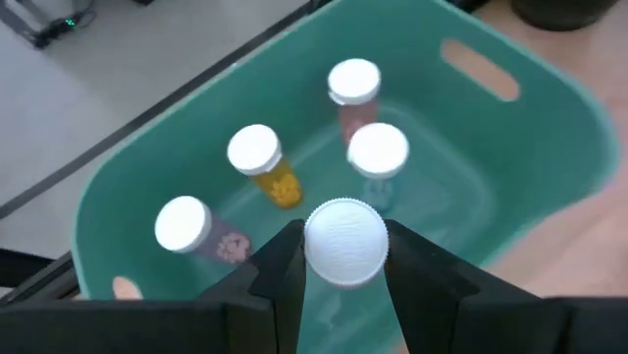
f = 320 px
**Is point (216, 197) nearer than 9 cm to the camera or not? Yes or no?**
no

